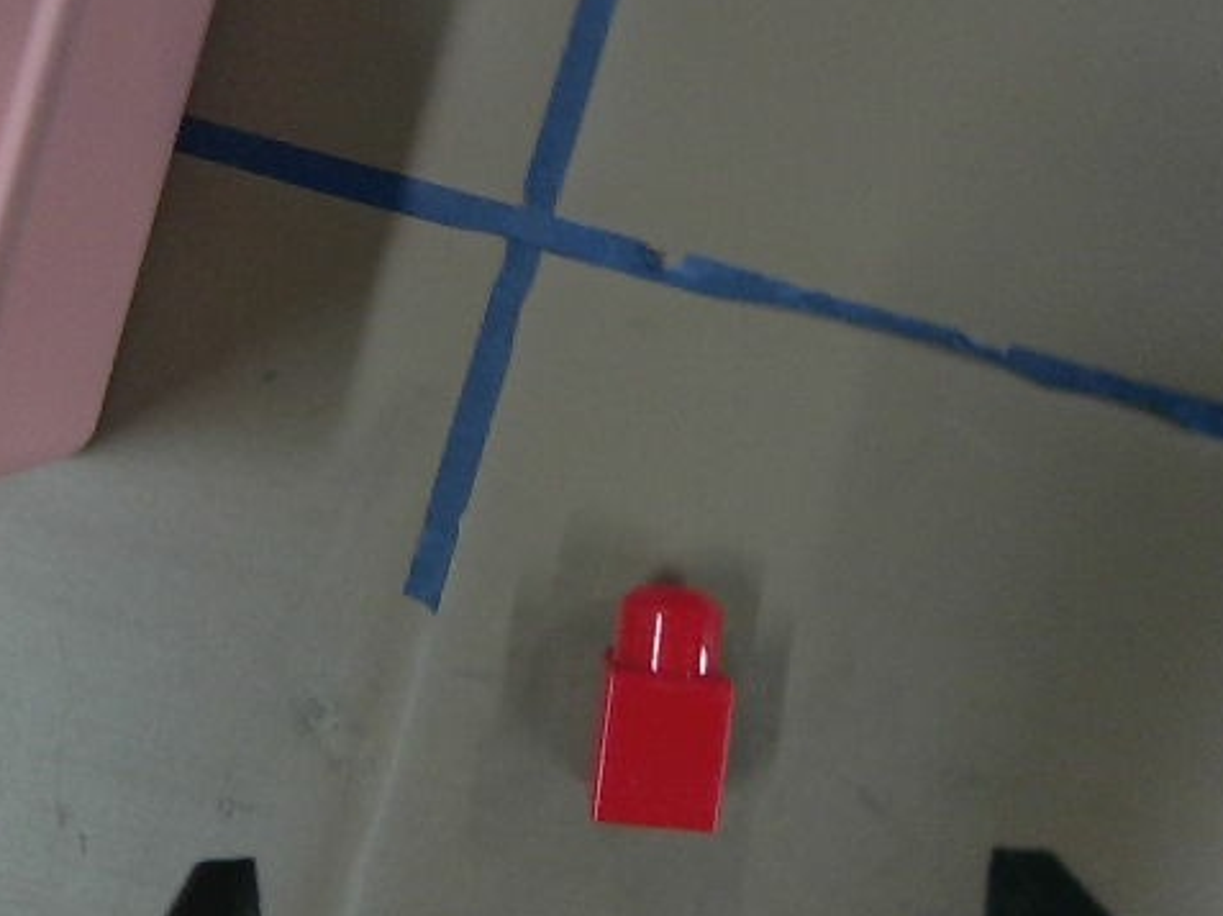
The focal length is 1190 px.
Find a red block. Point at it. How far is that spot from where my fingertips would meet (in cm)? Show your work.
Where the fingertips would meet: at (618, 889), depth ≈ 16.0 cm
Red block: at (667, 696), depth ≈ 28.6 cm
Forward = object depth − fingertip depth = 28.6 − 16.0 = 12.6 cm
Right of the fingertips ≈ 2.0 cm
Down from the fingertips ≈ 0.1 cm
Total distance = √(forward² + right² + down²) = √(12.6² + 2.0² + 0.1²) = 12.8 cm
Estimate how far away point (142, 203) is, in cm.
29.3
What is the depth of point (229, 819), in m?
0.32
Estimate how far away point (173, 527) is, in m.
0.32
